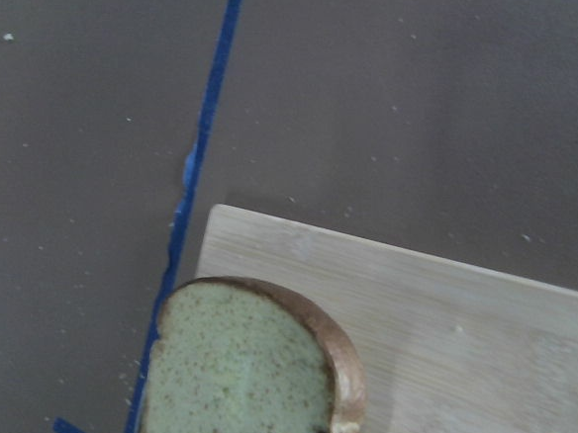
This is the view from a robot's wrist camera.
Is the surface at (x=450, y=343) nearer the camera than the surface at (x=122, y=1), or is it the reverse?
Answer:
surface at (x=450, y=343)
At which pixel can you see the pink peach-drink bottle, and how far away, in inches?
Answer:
Pink peach-drink bottle not visible.
Work out how far the surface at (x=32, y=350) is from the slice located at (x=238, y=387). (in inches)
Answer:
8.2
